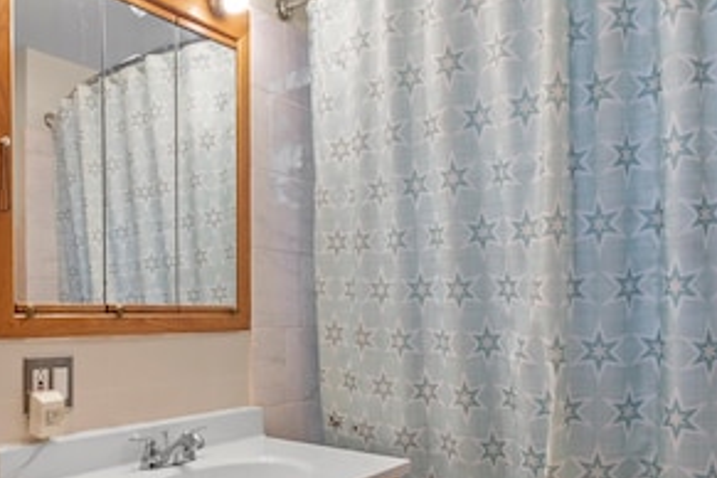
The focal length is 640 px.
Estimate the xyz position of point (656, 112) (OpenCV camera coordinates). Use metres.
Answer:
(0.61, -0.25, 1.54)

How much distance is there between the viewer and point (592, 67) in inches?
62.1

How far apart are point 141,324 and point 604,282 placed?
105 cm

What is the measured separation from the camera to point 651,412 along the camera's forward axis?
1.48 m

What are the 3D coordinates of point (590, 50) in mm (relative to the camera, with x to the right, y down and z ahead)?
(483, -398, 1588)

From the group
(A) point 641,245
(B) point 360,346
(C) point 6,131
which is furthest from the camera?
(B) point 360,346

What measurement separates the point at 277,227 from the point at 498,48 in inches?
29.1

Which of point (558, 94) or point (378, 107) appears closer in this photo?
point (558, 94)

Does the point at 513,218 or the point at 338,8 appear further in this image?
the point at 338,8

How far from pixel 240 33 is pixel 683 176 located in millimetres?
1130

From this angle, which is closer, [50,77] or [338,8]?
[50,77]

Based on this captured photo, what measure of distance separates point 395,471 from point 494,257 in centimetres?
58

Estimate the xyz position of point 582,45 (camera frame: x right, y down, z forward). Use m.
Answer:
(0.47, -0.41, 1.60)

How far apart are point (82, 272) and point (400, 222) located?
85 cm

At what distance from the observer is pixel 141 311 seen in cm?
145

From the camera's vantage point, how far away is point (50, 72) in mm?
1297

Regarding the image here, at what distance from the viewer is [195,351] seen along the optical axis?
1589 millimetres

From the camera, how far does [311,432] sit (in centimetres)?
197

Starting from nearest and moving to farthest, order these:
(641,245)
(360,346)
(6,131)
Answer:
1. (6,131)
2. (641,245)
3. (360,346)

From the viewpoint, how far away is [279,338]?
1.88 meters

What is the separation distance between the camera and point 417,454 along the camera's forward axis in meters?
1.70

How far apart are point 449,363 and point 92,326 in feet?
2.93

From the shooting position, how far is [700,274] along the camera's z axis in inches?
55.6
